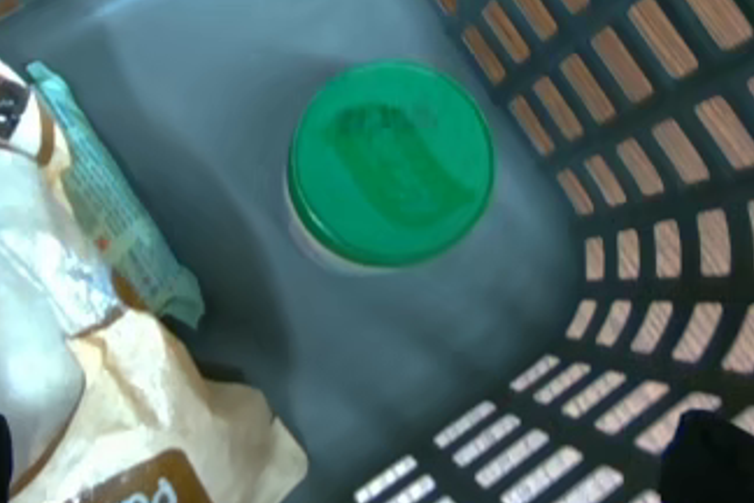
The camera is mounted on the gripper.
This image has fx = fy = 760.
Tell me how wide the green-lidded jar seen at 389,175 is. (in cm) 6.5
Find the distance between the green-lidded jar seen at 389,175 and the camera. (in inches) 9.5
